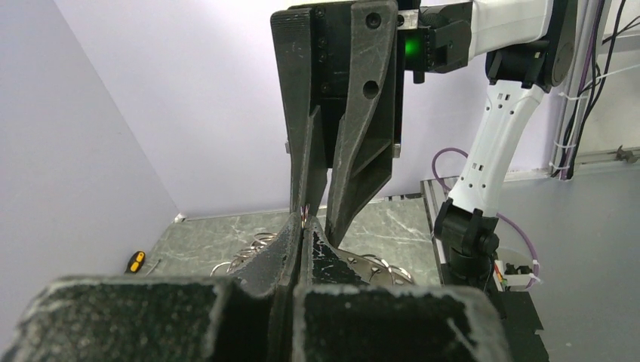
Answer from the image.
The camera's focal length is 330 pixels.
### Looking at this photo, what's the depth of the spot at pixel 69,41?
About 70.5 cm.

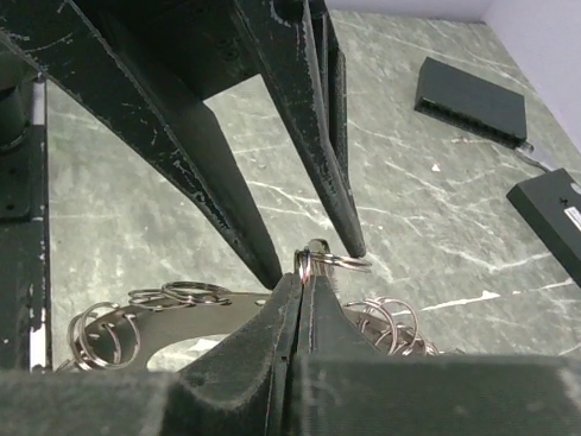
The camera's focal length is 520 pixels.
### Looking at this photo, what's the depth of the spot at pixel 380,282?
About 51.6 cm.

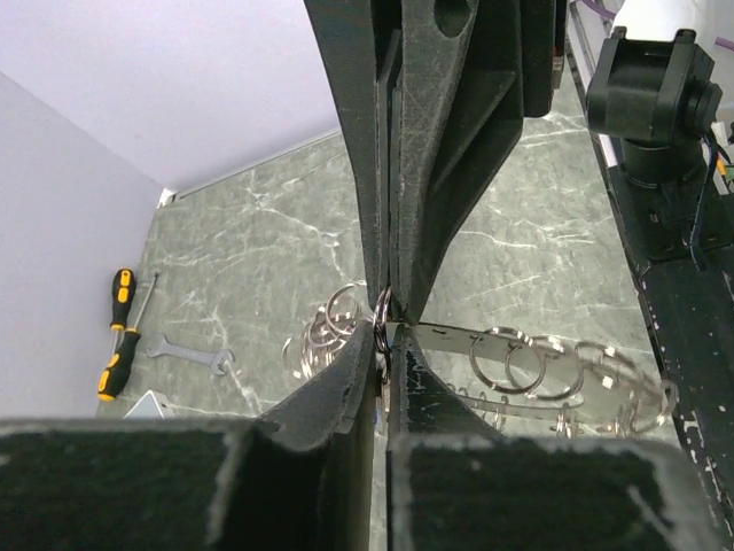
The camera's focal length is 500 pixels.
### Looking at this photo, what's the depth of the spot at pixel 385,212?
About 13.2 cm.

